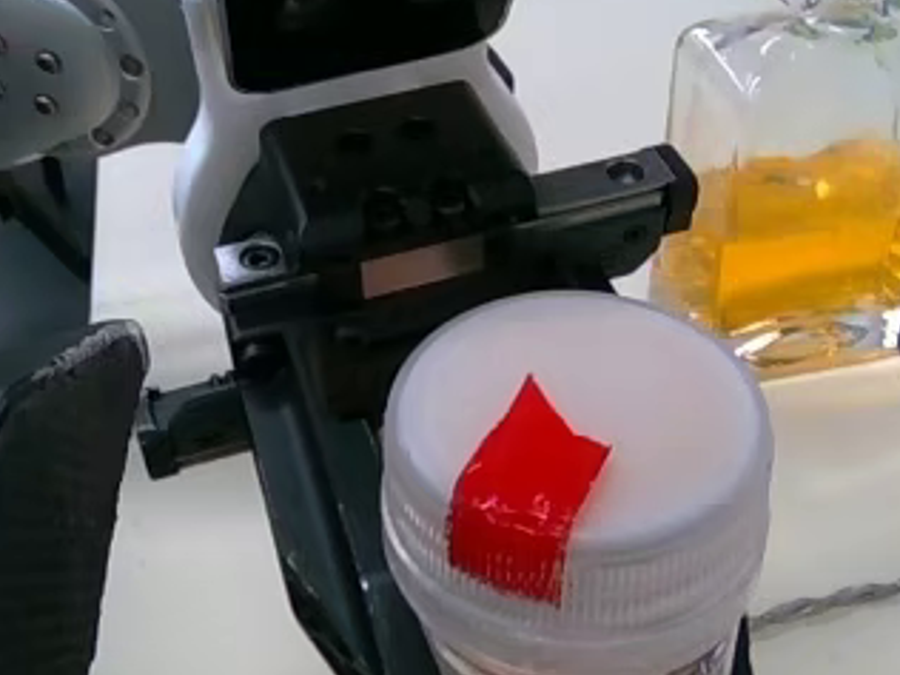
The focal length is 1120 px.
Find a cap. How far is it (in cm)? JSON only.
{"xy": [568, 448], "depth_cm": 9.9}
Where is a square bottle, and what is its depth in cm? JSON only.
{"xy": [824, 183], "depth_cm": 36.4}
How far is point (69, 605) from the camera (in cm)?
8.0
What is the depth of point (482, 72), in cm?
16.9
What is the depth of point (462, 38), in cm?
15.8
